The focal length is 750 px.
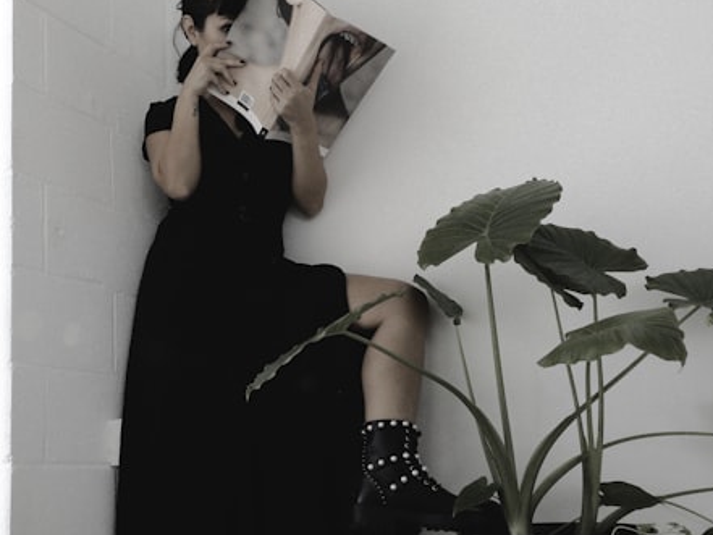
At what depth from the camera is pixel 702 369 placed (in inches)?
54.2

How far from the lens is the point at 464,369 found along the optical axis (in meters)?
1.37

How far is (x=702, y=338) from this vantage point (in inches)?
54.6

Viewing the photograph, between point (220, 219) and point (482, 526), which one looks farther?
point (220, 219)

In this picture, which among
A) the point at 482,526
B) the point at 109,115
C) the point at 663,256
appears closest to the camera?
the point at 482,526

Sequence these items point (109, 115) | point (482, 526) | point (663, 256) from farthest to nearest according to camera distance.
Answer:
point (109, 115)
point (663, 256)
point (482, 526)

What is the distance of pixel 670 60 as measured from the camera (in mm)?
1517

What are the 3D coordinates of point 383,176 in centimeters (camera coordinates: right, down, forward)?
(5, -19, 173)

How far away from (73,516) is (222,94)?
933mm

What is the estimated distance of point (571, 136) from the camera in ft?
5.14

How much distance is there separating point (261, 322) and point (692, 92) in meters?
0.87

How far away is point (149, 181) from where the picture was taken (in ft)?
5.88

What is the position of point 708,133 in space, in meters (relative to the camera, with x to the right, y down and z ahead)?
(0.59, -0.22, 1.46)

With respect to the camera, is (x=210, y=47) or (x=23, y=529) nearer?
(x=23, y=529)

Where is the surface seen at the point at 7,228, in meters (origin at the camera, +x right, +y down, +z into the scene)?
(-0.67, -0.08, 1.36)

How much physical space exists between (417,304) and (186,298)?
0.47 m

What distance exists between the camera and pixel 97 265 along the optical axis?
5.13 ft

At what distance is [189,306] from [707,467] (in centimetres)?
98

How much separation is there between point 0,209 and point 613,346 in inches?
43.0

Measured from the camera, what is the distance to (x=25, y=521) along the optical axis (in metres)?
1.25

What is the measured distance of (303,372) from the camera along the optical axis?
152 centimetres

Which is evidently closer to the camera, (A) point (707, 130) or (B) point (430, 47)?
(A) point (707, 130)

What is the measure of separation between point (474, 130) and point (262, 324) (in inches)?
23.1
